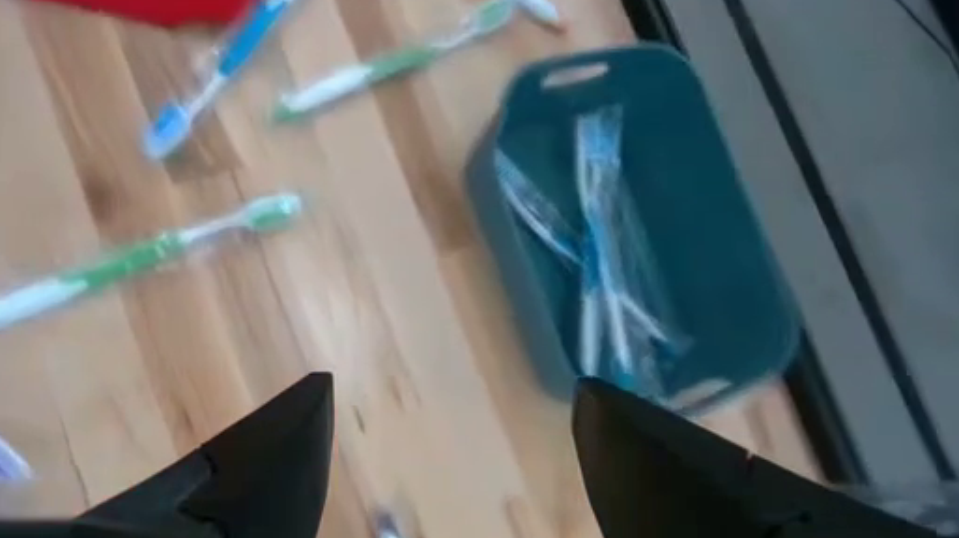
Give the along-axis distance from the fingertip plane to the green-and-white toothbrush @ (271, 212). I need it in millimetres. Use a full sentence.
The approach-axis offset between the TCP and the green-and-white toothbrush @ (271, 212) is 238 millimetres.
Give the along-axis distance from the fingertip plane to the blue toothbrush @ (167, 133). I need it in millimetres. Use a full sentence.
The approach-axis offset between the TCP and the blue toothbrush @ (167, 133) is 242 millimetres.
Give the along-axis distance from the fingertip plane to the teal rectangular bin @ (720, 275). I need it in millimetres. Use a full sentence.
The approach-axis offset between the TCP and the teal rectangular bin @ (720, 275) is 275 millimetres.
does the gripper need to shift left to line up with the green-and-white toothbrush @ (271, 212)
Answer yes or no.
yes
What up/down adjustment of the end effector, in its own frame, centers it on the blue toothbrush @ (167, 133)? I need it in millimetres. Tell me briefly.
You'd move 22 millimetres up.
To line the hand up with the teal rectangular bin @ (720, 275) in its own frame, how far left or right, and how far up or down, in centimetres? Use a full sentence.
It's 19.7 centimetres to the right and 7.0 centimetres down in the gripper's frame.
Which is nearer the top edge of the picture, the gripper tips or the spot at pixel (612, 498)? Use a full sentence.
The gripper tips are closer to the top edge than the spot at pixel (612, 498).
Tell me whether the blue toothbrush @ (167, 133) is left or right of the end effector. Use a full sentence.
With respect to the fingers, the blue toothbrush @ (167, 133) is located on the left.
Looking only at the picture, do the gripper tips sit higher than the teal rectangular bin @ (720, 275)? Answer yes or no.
No.
